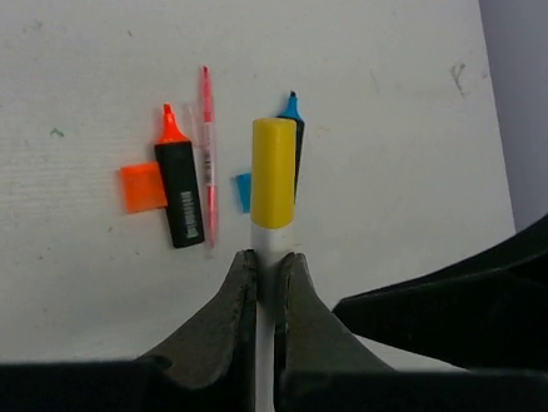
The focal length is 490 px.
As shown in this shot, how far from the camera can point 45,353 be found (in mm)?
298

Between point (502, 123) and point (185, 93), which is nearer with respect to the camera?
point (185, 93)

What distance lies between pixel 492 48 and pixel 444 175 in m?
0.281

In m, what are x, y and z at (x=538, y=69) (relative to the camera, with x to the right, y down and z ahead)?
(0.379, -0.195, 0.662)

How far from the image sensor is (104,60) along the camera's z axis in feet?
1.088

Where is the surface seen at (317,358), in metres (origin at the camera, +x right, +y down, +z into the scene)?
(0.007, 0.023, 0.075)

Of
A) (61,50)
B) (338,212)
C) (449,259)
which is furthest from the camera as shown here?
(449,259)

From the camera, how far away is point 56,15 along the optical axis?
31.5 centimetres

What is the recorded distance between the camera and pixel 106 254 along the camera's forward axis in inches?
12.75

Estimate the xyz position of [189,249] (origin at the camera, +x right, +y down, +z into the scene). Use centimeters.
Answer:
(-6.0, 3.1, 35.9)

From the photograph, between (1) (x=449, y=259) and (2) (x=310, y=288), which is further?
(1) (x=449, y=259)

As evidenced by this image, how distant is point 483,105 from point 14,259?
587 mm

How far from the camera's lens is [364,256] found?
1.546 ft

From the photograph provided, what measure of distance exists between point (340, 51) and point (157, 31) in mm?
195

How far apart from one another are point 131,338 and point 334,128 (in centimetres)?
25.6

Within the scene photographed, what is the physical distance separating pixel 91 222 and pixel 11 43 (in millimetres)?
118

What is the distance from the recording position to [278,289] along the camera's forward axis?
111 mm

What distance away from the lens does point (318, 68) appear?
45.3 centimetres

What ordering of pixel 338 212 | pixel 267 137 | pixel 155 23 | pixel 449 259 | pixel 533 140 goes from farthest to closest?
pixel 533 140
pixel 449 259
pixel 338 212
pixel 155 23
pixel 267 137

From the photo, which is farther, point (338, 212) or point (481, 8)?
point (481, 8)

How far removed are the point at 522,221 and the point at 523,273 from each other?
592 mm

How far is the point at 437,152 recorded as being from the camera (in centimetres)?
56.4

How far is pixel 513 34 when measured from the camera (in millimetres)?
683
